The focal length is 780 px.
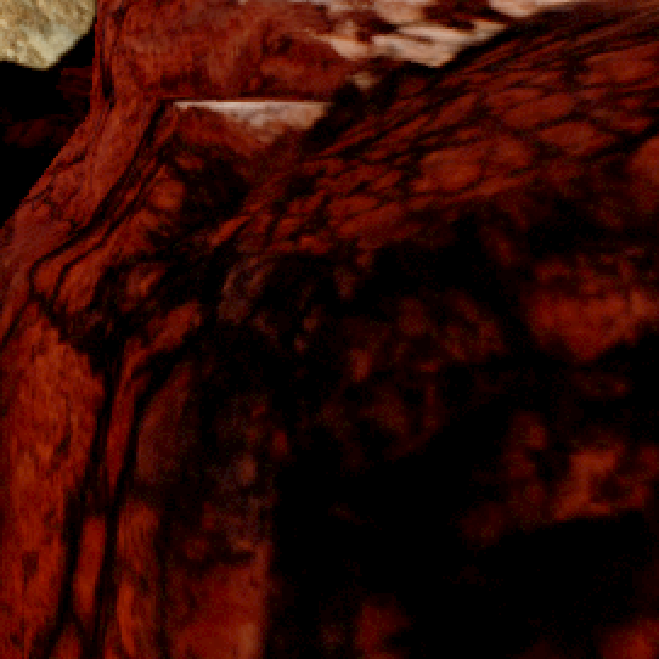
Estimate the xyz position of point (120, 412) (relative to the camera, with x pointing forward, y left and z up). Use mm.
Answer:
(5915, 1621, -619)

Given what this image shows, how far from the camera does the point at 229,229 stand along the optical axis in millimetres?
6353

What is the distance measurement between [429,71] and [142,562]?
4.79 m

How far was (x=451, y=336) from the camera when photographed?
4964 millimetres

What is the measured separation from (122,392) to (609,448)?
10.6 ft

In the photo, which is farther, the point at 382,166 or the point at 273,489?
the point at 382,166

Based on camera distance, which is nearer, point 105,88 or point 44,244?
point 44,244

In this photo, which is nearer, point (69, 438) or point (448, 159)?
point (448, 159)

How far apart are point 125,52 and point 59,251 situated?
292 centimetres

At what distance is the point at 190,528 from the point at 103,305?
273cm

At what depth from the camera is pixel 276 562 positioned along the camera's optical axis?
479 centimetres

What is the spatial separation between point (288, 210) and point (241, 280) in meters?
0.84

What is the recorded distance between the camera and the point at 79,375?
278 inches

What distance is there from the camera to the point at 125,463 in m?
5.51

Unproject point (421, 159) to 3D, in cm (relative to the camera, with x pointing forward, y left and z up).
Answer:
(563, -61, 122)

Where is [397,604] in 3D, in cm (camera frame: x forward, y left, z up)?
(498, -31, -152)

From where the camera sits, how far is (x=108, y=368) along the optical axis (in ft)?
21.9

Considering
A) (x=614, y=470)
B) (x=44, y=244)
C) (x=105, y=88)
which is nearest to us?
(x=614, y=470)

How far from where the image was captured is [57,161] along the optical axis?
37.3ft

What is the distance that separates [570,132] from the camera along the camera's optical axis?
16.3 feet

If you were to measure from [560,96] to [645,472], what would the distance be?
2.31 m

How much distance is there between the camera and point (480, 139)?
212 inches

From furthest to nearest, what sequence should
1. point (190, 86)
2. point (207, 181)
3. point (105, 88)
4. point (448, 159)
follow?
point (105, 88) > point (190, 86) > point (207, 181) > point (448, 159)
